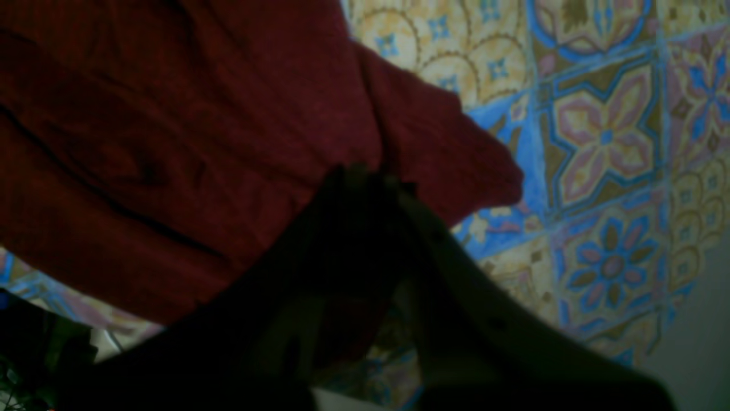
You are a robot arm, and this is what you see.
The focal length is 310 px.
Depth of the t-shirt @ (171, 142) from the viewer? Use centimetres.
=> 13.4 cm
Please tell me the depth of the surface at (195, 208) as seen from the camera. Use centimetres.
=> 13.9 cm
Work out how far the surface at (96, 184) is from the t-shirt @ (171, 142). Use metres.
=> 0.037 m
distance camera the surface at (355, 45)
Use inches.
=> 5.6 in
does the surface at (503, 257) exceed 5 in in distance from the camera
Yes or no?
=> yes
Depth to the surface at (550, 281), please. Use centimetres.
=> 20.7 cm
